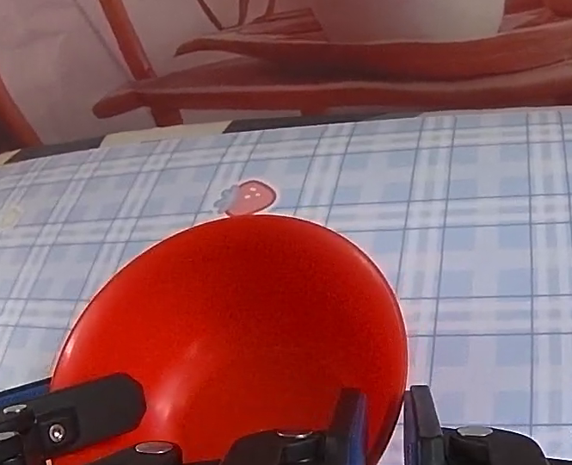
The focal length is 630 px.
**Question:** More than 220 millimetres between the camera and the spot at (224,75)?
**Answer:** Yes

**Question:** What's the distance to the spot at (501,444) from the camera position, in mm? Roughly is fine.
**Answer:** 89 millimetres

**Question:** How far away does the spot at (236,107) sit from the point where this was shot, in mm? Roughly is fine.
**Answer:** 466 millimetres

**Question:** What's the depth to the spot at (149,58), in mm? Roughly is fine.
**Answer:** 452 millimetres

